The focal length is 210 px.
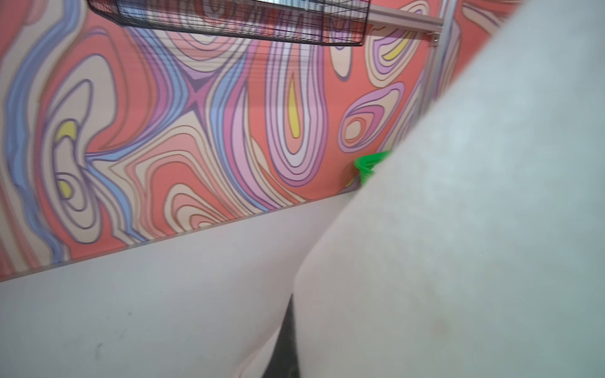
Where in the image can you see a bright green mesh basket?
(370,162)

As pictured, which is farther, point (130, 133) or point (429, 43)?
point (429, 43)

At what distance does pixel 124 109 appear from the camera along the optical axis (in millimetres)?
403

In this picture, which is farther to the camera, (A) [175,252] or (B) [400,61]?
(B) [400,61]

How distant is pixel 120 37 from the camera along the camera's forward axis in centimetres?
36.5

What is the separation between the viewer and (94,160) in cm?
40.7

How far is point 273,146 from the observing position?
1.836 feet

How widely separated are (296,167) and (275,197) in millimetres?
100

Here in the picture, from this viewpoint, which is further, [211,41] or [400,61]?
[400,61]

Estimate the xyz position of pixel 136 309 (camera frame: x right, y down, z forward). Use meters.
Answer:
(-0.267, 0.184, 0.336)

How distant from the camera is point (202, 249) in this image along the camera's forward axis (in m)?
0.452

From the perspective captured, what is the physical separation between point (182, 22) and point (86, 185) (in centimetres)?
35.0

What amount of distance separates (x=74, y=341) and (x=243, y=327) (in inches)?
9.12

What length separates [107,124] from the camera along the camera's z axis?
1.309ft

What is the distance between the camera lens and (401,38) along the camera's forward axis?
607mm

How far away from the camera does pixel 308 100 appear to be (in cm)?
55.9

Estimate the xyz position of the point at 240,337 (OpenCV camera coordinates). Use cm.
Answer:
(-9.1, 20.2, 30.0)

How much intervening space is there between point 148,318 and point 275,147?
40.5 cm
